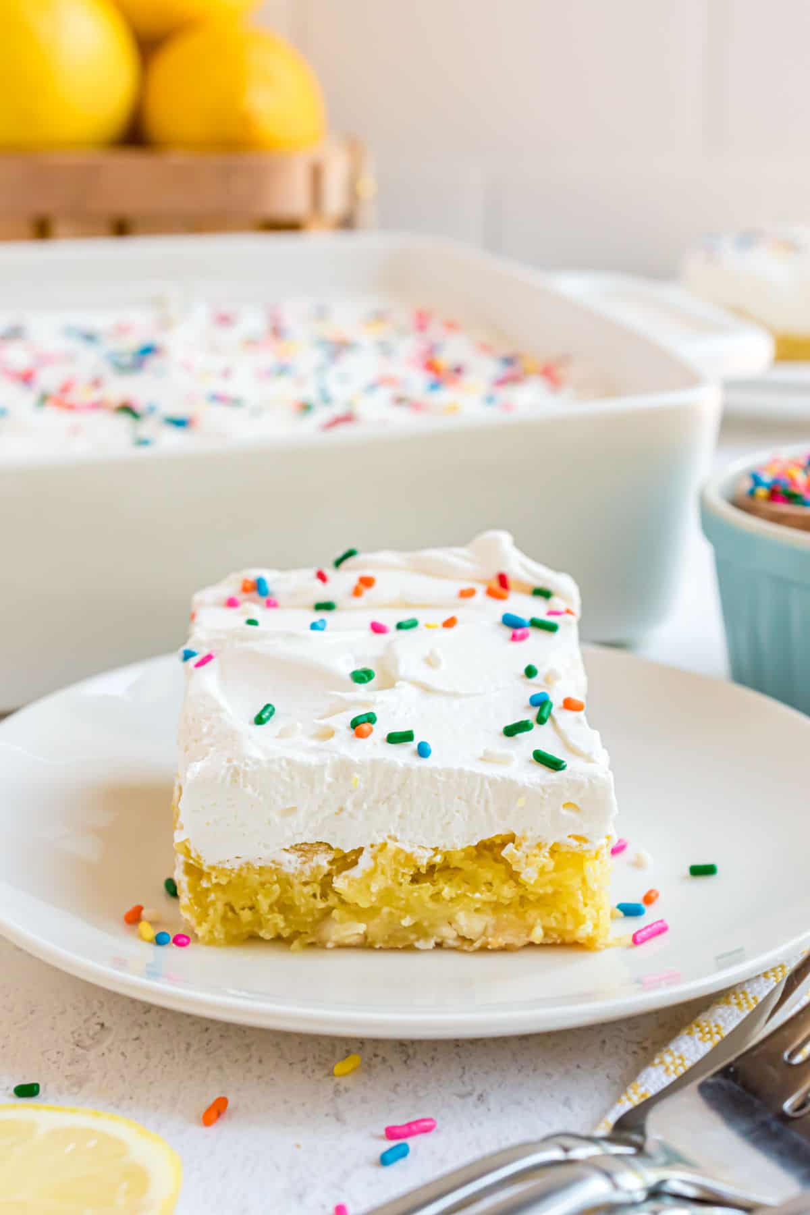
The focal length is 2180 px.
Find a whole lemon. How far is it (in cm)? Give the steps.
Location: (232, 92)
Opposite edges: (144, 83), (322, 102)
Span in pixels = sqrt((322 - 144)^2 + (102 - 83)^2) = 179 px
Actual span: about 7.0 cm
Depth = focal length * actual span / span in pixels = 2180 * 7.0 / 179 = 85.3 cm
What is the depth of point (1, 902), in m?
0.459
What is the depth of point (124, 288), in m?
0.795
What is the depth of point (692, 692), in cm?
53.7
